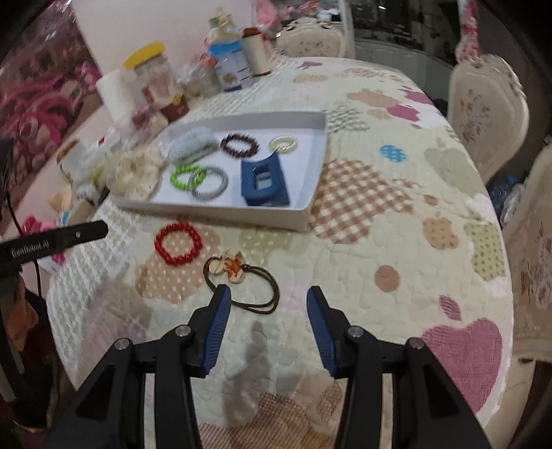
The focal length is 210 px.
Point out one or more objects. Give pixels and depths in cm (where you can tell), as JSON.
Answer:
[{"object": "red bead bracelet", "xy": [178, 243]}, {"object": "tray", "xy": [306, 167], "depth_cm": 26.2}, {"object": "orange charm", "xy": [233, 268], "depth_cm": 19.9}]

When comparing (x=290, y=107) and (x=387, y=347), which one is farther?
(x=290, y=107)

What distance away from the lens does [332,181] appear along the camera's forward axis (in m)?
0.241

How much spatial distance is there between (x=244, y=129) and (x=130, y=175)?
21.8 cm

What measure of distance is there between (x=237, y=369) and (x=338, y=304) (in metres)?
0.102

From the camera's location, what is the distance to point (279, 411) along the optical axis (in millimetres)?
125

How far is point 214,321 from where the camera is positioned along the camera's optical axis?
3.34 inches

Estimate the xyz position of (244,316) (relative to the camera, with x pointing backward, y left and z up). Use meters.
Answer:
(-0.177, 0.019, -0.070)

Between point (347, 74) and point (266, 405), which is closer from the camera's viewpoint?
point (266, 405)

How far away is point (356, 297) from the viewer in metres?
0.164

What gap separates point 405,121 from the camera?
29.4cm

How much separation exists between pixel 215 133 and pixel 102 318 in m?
0.369

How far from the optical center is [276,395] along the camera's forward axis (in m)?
0.133

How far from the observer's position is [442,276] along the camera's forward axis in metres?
0.150

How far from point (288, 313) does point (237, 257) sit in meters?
0.073

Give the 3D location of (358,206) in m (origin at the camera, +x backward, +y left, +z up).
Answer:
(-0.214, -0.101, 0.033)

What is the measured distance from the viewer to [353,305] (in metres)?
0.161

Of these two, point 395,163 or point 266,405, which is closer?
point 266,405
